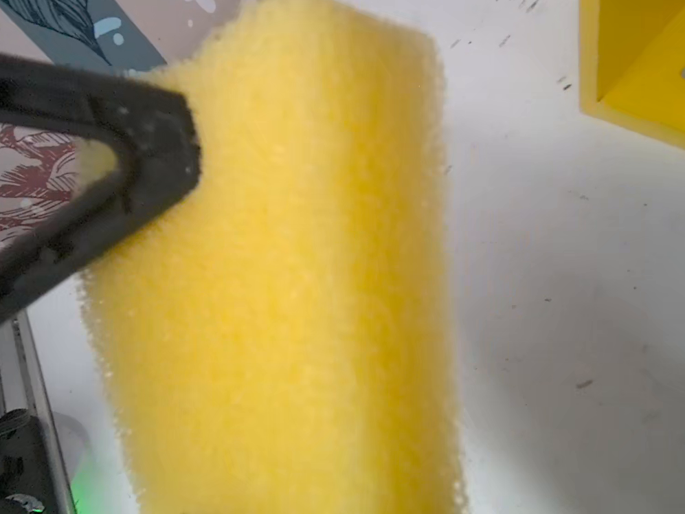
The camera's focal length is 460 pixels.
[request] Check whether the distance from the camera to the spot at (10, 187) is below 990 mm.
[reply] yes
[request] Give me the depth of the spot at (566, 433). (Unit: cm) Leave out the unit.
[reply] 21.9
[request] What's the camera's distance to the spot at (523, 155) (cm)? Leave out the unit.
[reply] 30.8
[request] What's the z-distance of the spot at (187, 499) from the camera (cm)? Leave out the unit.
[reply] 9.3
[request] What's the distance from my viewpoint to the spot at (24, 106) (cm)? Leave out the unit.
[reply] 7.4
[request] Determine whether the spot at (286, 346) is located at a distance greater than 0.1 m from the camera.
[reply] no
